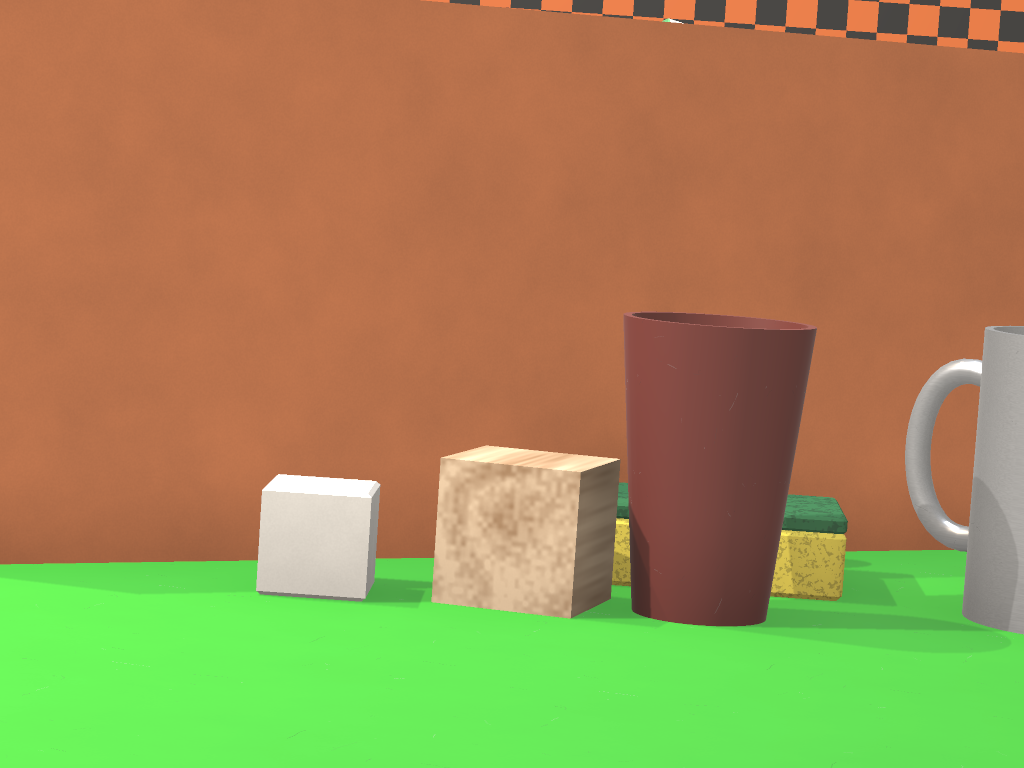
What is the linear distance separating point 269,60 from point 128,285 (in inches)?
4.01

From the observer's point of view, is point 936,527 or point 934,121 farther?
point 934,121

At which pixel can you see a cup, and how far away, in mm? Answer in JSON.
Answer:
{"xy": [710, 459], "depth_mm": 1051}

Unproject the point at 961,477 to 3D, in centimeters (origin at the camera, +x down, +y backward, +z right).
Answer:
(4.1, -130.7, 19.9)

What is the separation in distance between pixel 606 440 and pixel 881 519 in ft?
0.48

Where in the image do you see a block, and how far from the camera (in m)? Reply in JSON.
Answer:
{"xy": [525, 531], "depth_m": 1.061}

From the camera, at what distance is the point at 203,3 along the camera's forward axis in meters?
1.11

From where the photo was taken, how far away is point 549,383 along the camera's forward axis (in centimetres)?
120.0

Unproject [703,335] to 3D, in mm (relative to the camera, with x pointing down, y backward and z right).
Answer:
(-17, -1044, 68)

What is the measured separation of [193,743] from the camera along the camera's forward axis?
812 millimetres

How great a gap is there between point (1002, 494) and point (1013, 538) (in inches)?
0.67

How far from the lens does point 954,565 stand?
1.26 m

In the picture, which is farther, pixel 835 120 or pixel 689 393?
pixel 835 120

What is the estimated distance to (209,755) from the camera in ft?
2.62

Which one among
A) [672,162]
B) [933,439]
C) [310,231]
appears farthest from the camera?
[933,439]

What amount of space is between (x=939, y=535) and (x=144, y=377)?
314mm

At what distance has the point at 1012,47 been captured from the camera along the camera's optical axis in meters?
3.66

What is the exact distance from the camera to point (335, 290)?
1.15 meters

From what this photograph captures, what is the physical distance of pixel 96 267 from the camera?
1.10 meters
